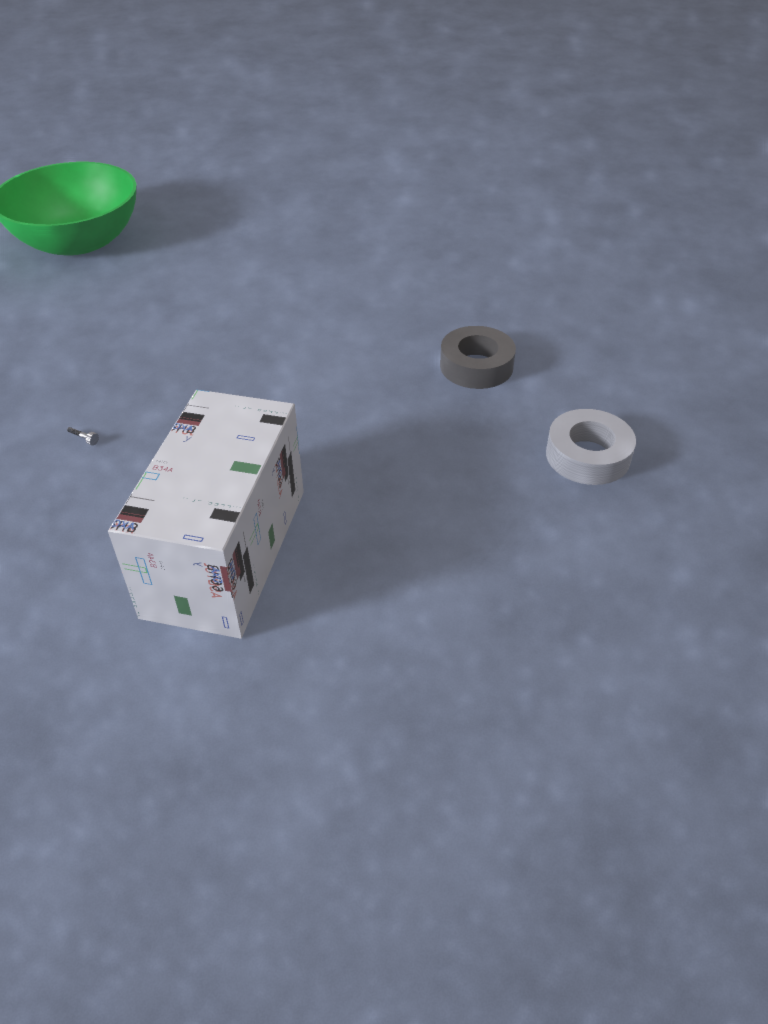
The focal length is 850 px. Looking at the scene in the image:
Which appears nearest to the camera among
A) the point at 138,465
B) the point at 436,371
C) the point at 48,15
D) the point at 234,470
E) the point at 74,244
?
the point at 234,470

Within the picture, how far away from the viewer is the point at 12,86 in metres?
1.119

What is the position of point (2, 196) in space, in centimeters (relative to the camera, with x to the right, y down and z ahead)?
(-36.1, -29.9, 80.4)

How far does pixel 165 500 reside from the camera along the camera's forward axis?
0.468 m

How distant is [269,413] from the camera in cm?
52.0

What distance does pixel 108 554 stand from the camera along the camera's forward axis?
0.545 m

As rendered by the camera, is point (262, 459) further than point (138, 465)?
No

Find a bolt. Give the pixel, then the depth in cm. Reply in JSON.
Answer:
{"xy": [89, 437], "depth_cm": 61.2}

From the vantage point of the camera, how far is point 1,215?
2.506ft

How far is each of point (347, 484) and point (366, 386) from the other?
0.111 meters

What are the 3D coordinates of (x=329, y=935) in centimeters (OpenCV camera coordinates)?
(-2.5, 19.2, 38.4)

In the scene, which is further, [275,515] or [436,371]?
[436,371]

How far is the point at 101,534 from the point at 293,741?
204 millimetres

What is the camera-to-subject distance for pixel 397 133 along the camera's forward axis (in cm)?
100.8

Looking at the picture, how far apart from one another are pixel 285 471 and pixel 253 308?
0.880ft

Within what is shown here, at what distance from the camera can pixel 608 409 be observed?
64.6cm

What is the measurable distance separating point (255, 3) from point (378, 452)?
1.106 metres

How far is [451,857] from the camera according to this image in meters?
0.409
